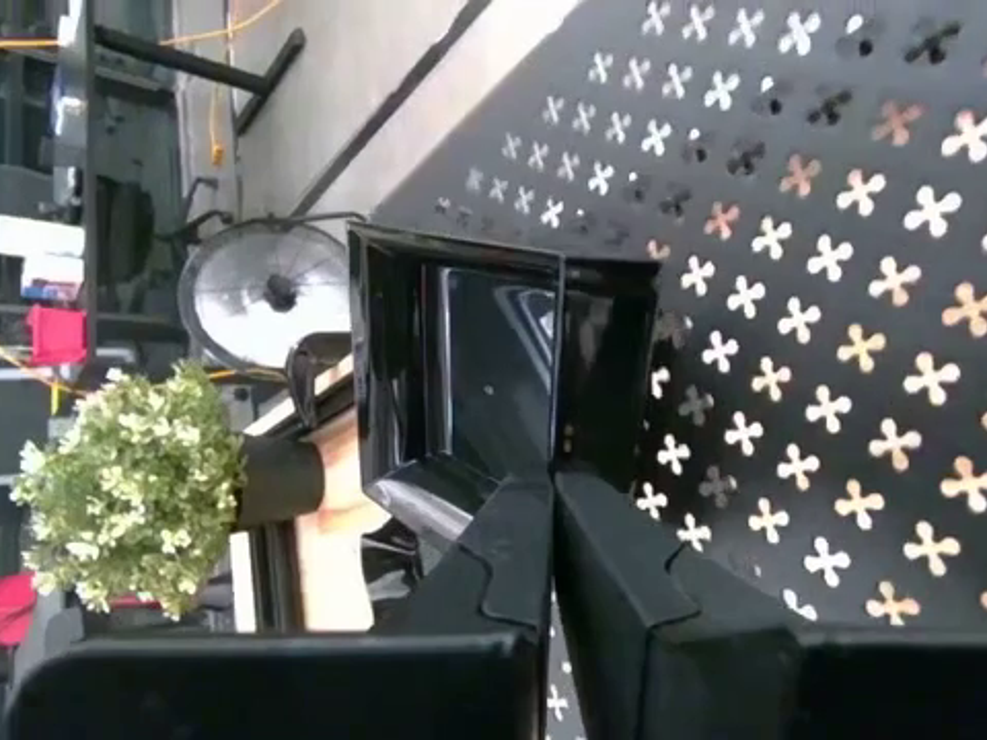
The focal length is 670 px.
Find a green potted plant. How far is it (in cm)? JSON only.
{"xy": [140, 490], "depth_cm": 46.2}
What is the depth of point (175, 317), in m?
3.481
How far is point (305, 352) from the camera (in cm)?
56.6
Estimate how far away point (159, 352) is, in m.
3.439
